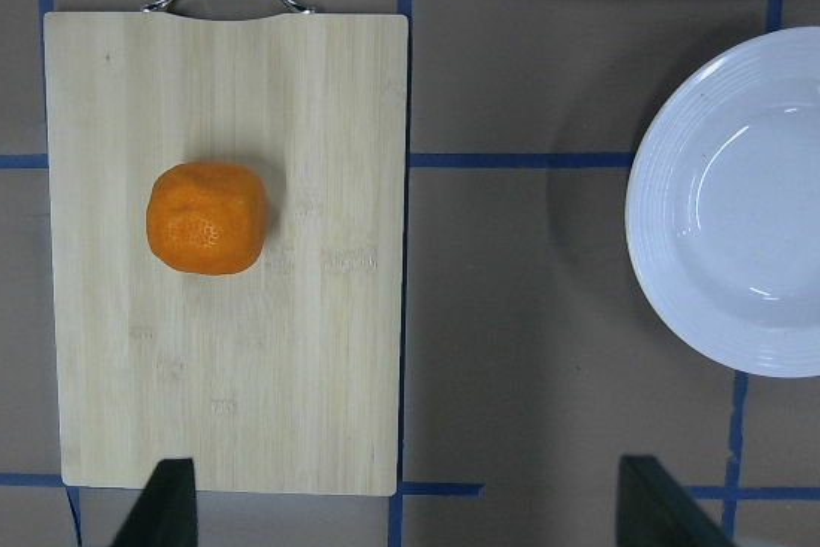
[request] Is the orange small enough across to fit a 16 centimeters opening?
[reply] yes
